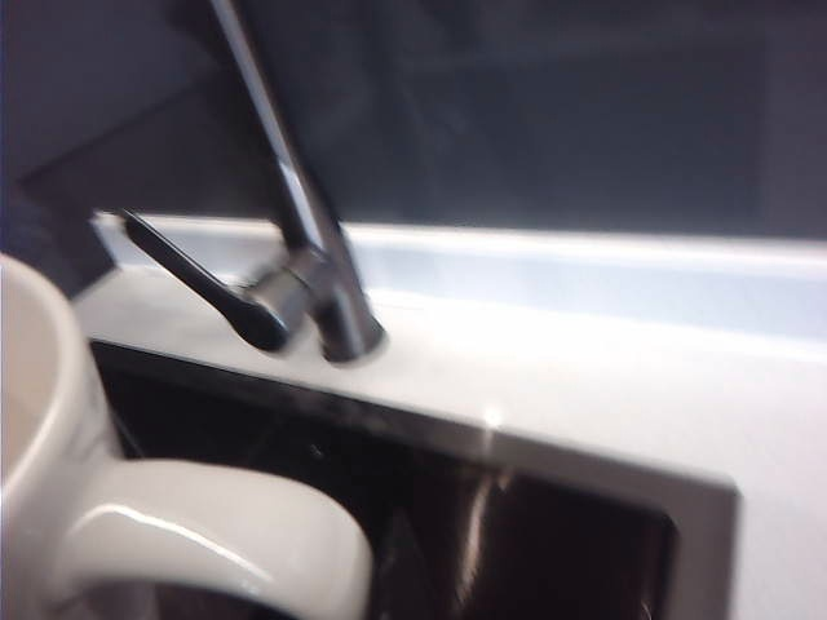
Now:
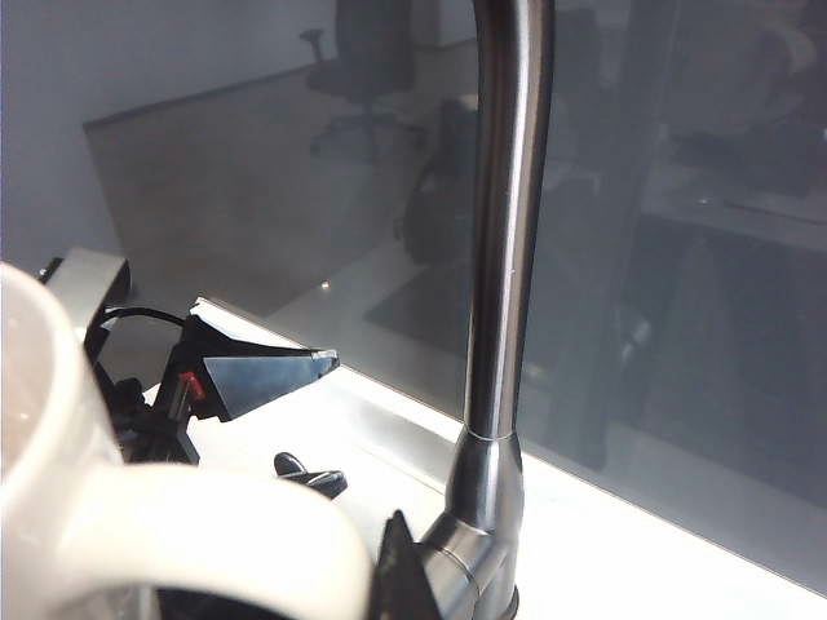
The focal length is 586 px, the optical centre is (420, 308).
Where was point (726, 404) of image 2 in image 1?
[463, 102]
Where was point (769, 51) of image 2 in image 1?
out of view
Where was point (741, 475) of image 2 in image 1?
[498, 162]
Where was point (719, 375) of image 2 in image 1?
[448, 78]
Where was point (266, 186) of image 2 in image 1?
[108, 73]
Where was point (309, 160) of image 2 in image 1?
[127, 31]
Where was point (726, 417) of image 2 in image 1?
[468, 114]
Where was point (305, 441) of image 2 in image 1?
hidden
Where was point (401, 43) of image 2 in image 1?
out of view
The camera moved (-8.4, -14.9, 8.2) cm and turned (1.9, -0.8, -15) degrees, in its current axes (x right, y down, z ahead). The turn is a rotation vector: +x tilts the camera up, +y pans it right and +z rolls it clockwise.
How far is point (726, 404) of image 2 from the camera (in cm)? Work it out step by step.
Match in image 1: (463, 102)
Lens distortion: small
Corrected for the turn = (463, 102) rotated by (-1.9, 0.8, 15) degrees = (520, 142)
Parallax in y = 142 - 404 = -262 px
Pixels from centre = 142 - 308 = -166 px
Depth = (focal length * move down - pixels from centre * move ahead) / parallax = (586 * (-14.9) - (-166) * 8.2) / (-262) = (-8731.4 - (-1361.2)) / (-262) = -7370.2 / (-262) = 28.1 cm
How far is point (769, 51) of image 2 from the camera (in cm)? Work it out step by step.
Match in image 1: out of view, so can't triangulate
Estimated depth ≈ 20.6 cm
